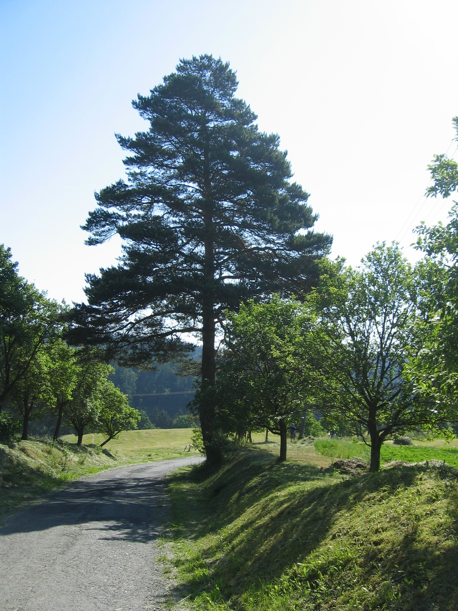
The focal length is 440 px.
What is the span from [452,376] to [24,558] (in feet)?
26.6

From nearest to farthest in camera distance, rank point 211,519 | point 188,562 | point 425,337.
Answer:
point 425,337 → point 188,562 → point 211,519

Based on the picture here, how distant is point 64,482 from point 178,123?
19447 millimetres

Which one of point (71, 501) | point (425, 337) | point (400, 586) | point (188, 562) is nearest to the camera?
point (400, 586)

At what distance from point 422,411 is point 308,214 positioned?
54.3 feet

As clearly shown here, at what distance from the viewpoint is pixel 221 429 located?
20.2 meters

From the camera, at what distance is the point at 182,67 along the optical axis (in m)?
25.8

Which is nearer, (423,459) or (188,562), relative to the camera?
(188,562)

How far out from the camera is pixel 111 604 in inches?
244

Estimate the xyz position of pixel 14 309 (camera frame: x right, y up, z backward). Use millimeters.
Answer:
(-10427, -177, -21266)

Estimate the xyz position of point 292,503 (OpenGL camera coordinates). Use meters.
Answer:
(1.34, -4.16, -9.21)

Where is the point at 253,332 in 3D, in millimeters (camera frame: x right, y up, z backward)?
(946, -1029, -16797)

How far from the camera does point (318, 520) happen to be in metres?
7.43

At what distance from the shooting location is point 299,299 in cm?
2217

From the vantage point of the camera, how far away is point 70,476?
2236cm

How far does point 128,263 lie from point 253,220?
6824 mm

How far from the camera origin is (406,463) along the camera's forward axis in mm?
11562

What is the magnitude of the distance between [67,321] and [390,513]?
18338mm

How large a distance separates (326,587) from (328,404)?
17.7 ft

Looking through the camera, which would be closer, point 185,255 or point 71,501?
point 71,501

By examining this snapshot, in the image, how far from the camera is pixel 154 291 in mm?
20156

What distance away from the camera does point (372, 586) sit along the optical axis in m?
4.91

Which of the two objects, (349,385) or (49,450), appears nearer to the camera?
(349,385)
